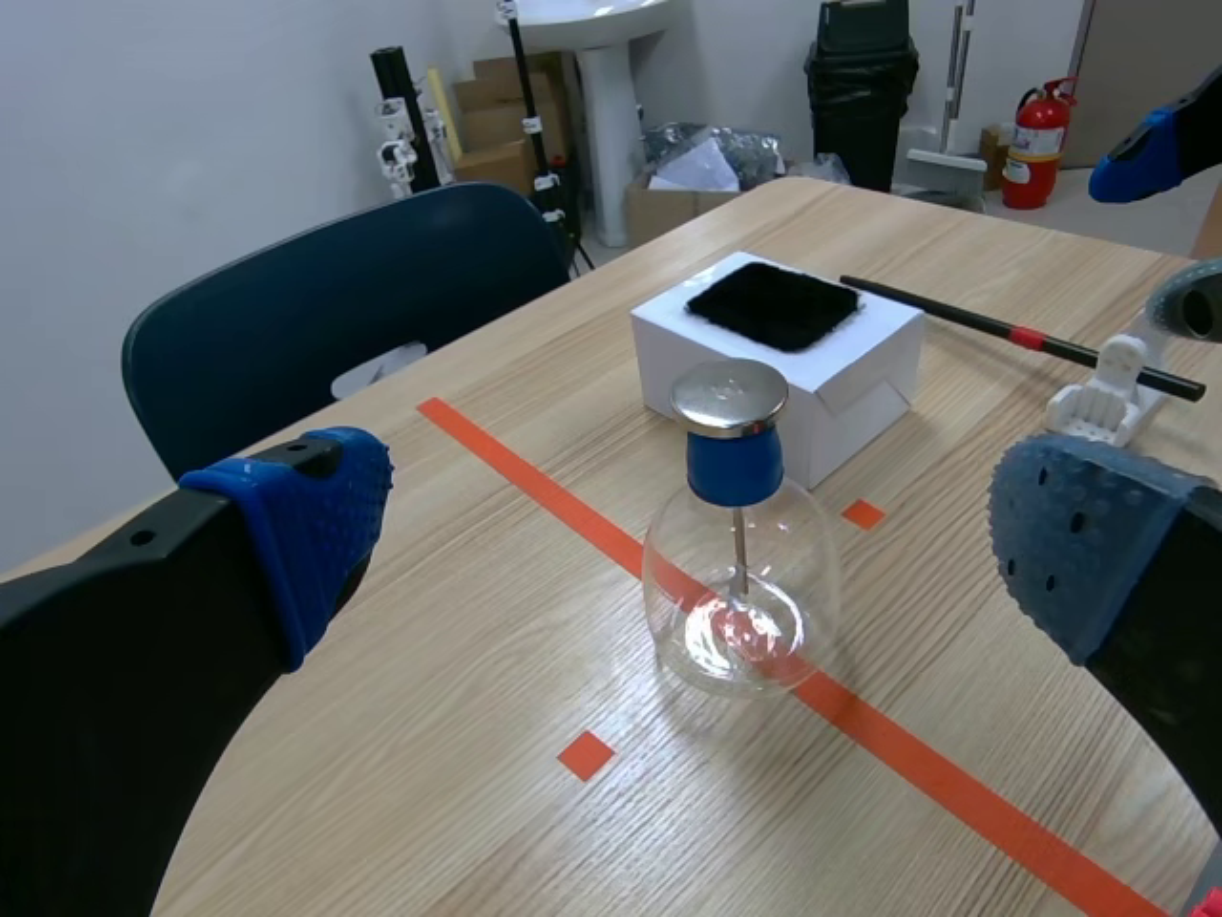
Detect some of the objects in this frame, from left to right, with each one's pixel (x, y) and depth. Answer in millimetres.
- dark blue chair: [254, 346]; 689 mm
- cardboard box: [493, 107]; 2442 mm
- cardboard box: [510, 165]; 2362 mm
- black tripod stand: [548, 197]; 2192 mm
- cardboard box: [558, 69]; 2466 mm
- white pedestal sink: [600, 33]; 2102 mm
- cardboard box: [652, 214]; 2429 mm
- clear glass bottle: [741, 572]; 314 mm
- clear plastic bag: [755, 159]; 2318 mm
- clear plastic bag: [829, 167]; 2354 mm
- white box: [850, 386]; 447 mm
- black trash bin: [862, 65]; 2180 mm
- cardboard box: [993, 146]; 2428 mm
- black stick: [1030, 339]; 521 mm
- red fire extinguisher: [1043, 117]; 2249 mm

